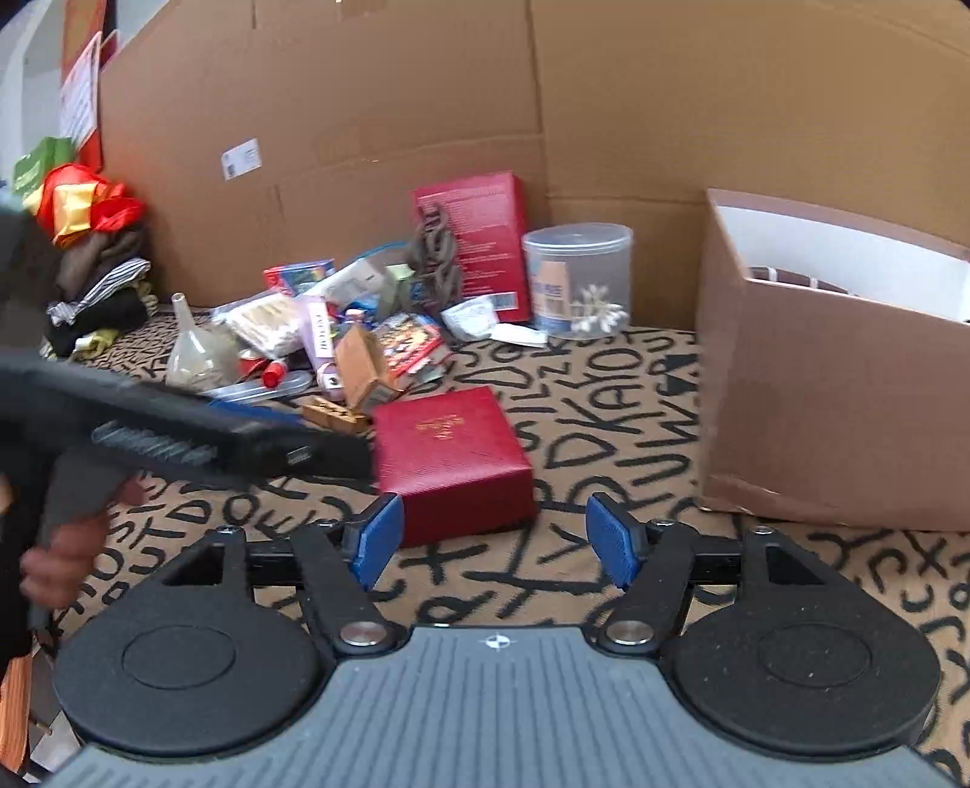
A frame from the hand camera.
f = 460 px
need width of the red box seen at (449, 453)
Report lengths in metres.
0.066 metres
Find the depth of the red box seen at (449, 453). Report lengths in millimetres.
204 millimetres
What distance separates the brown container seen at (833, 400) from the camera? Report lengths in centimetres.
14.6 centimetres
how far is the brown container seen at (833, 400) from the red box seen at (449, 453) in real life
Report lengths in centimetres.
16.9 centimetres
